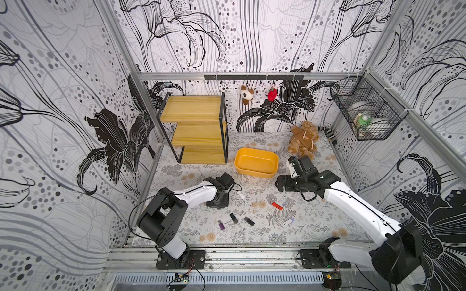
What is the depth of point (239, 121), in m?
1.21
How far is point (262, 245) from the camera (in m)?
0.81
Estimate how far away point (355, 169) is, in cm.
103.3
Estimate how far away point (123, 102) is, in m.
0.86
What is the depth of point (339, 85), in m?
1.00
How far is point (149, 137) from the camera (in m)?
1.10
